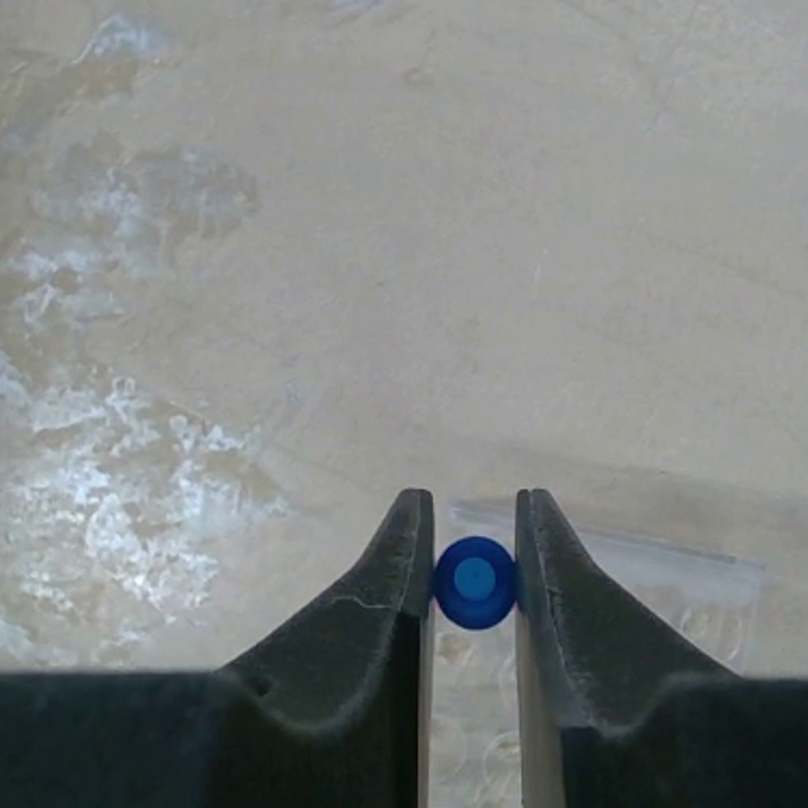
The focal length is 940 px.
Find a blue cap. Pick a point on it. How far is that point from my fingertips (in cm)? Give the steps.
Where the fingertips would meet: at (476, 509), depth ≈ 15.0 cm
Blue cap: at (472, 576), depth ≈ 12.5 cm
Ahead = object depth - fingertip depth = 12.5 - 15.0 = -2.5 cm
Right of the fingertips ≈ 0.0 cm
Down from the fingertips ≈ 0.6 cm
Total distance = √(ahead² + right² + down²) = √((-2.5)² + 0.0² + 0.6²) = 2.6 cm
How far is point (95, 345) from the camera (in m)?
0.255
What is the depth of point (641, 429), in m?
0.254
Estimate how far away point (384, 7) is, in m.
0.270
